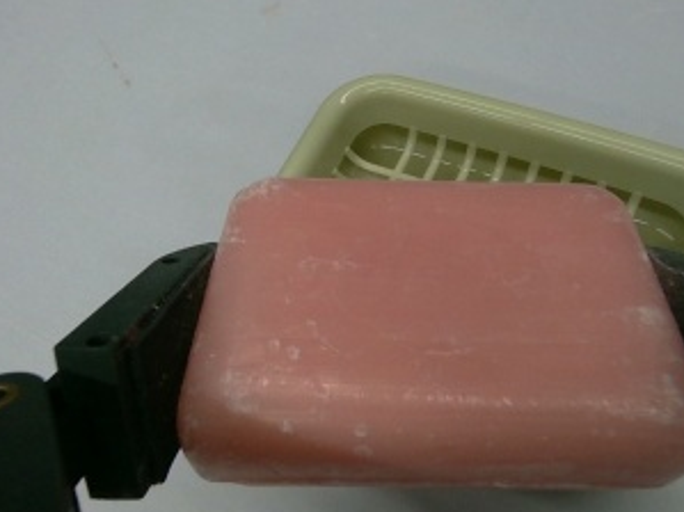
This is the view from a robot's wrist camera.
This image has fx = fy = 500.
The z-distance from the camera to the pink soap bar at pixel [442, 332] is seven centimetres.
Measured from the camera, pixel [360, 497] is thirteen centimetres away.
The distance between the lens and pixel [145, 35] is twenty-three centimetres.
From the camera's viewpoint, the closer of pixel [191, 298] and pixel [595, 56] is pixel [191, 298].
